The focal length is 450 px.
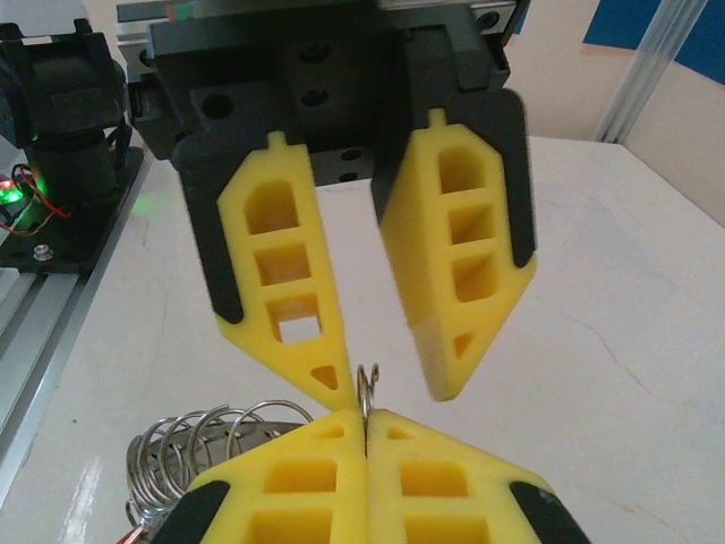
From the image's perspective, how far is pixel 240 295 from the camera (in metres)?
0.09

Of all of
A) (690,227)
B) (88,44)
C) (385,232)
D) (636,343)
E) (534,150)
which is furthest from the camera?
(534,150)

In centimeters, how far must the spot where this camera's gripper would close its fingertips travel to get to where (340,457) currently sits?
2.4

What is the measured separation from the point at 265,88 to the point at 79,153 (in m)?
0.35

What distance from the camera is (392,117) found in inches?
4.41

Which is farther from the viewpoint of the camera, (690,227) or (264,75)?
(690,227)

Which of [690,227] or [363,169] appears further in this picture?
[690,227]

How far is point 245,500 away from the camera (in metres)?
0.06

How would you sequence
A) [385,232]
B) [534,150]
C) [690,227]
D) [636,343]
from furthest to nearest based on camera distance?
[534,150] > [690,227] > [636,343] > [385,232]

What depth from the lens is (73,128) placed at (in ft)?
1.10

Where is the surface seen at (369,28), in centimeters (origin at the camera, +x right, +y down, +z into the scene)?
(0.2, -5.2, 9.5)

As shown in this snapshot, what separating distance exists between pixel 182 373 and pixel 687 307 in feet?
1.51

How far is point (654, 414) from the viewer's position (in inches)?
12.92

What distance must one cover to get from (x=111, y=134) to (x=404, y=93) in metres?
0.43

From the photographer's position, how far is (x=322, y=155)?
5.26 inches

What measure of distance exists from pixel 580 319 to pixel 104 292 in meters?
0.40

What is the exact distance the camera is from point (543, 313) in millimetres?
395

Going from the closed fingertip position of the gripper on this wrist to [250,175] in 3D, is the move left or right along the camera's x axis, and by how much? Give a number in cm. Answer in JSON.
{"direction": "left", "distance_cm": 2.4}

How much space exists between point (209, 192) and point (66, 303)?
308 mm

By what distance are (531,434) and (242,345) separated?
268 mm

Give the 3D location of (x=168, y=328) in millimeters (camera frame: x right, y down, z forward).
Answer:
(-140, 41, 322)

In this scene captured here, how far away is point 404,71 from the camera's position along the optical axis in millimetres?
97

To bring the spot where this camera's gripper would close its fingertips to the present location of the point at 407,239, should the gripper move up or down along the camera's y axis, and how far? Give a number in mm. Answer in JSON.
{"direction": "up", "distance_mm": 42}

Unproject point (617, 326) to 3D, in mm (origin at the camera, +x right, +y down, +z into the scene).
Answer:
(231, 49, 396)

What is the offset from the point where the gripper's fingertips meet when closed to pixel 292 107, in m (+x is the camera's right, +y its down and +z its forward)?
(-0.016, -0.069, 0.001)

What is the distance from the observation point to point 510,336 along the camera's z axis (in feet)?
1.21

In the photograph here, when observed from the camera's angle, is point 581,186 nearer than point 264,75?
No
